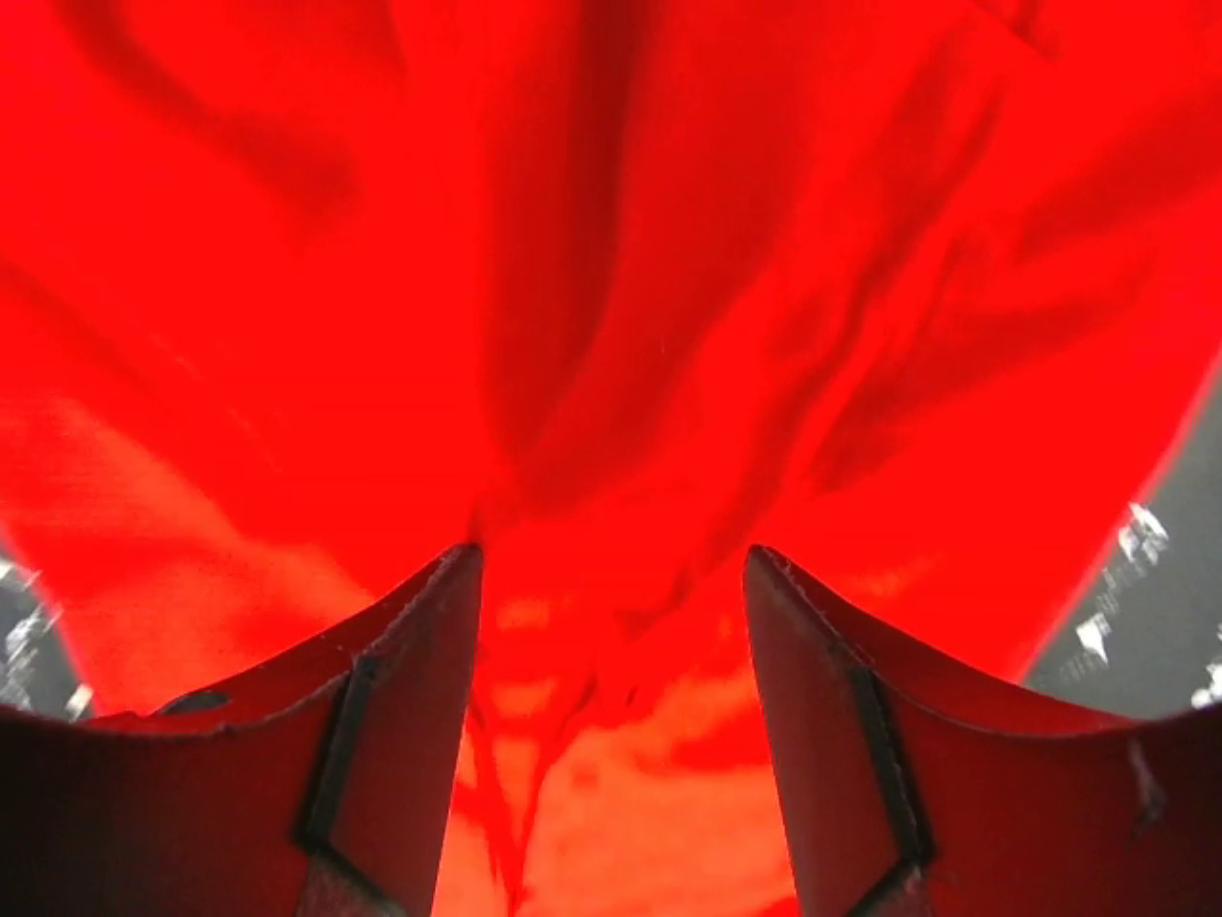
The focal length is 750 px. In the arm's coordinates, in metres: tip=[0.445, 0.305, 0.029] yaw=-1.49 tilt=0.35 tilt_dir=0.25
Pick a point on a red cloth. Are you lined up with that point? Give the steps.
Red cloth: at (621, 295)
Where the gripper would land: (615, 518)
Offset right in the image: about 0.002 m
Offset up in the image: about 0.049 m
Image right, in the arm's axes = (cos(yaw), sin(yaw)) = (cos(-1.49), sin(-1.49)) = (0.081, -0.997)
Image up, in the arm's axes = (-sin(yaw), cos(yaw)) = (0.997, 0.081)
Move = offset right * image right + offset up * image up = 0.002 * (0.081, -0.997) + 0.049 * (0.997, 0.081) = (0.049, 0.002) m
Goal = tip + move = (0.445, 0.305) + (0.049, 0.002) = (0.494, 0.307) m
Length of the move = sqrt(0.049^2 + 0.002^2) = 0.049 m
Lined up (within 0.02 m)? 0.049 >= 0.02, so no
